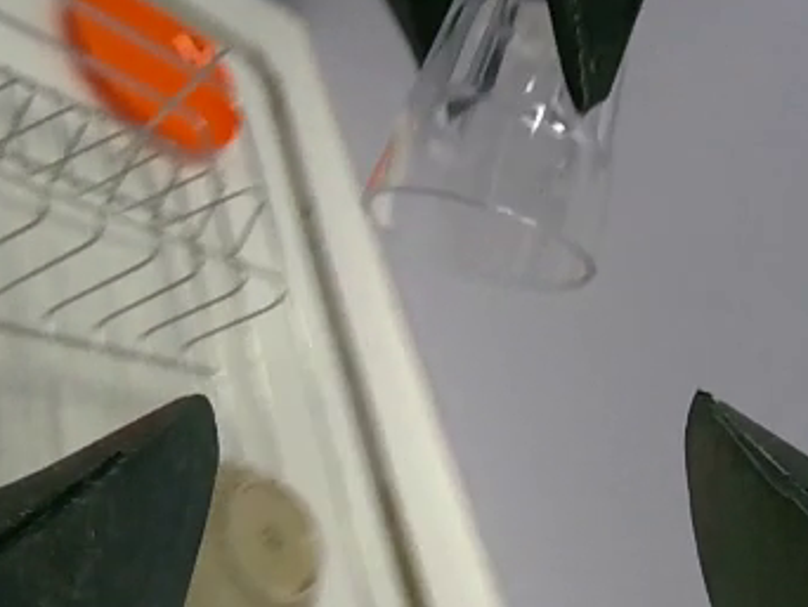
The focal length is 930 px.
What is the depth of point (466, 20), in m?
0.30
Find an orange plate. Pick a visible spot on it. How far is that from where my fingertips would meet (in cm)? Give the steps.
Where the fingertips would meet: pixel (445, 421), depth ≈ 14.9 cm
Orange plate: pixel (142, 55), depth ≈ 66.7 cm
Forward = object depth − fingertip depth = 66.7 − 14.9 = 51.8 cm
Right of the fingertips ≈ -23.6 cm
Down from the fingertips ≈ -19.9 cm
Distance = √(forward² + right² + down²) = √(51.8² + (-23.6)² + (-19.9)²) = 60.3 cm
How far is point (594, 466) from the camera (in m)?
0.72
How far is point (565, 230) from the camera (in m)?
0.29
